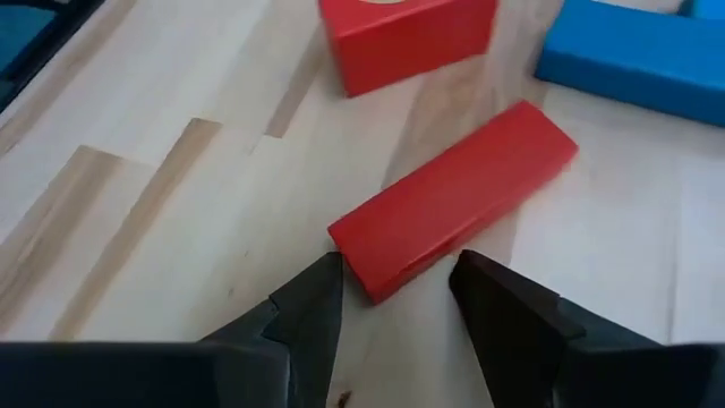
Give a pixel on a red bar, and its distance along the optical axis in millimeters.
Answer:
(453, 197), 100 millimeters

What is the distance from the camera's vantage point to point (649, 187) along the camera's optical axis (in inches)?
4.18

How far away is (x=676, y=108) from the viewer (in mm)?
112

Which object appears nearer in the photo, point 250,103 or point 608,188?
point 608,188

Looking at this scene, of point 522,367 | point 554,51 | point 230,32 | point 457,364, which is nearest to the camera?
point 522,367

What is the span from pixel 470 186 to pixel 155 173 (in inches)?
4.06

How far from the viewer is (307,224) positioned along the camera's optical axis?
11.1 cm

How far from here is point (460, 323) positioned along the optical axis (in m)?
0.097

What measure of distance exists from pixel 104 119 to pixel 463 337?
146 mm

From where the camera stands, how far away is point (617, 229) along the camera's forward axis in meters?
0.102

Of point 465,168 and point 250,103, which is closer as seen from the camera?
point 465,168

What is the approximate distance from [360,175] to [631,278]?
3.17 inches

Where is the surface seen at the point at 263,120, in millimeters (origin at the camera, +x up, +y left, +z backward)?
(30, 37, -128)

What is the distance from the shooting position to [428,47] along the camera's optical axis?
0.401 feet

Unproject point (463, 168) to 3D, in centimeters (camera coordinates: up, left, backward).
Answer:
(1.1, -2.7, -10.3)

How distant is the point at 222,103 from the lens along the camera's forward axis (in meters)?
0.133

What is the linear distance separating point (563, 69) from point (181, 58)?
0.141 meters

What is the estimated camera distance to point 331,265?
93mm
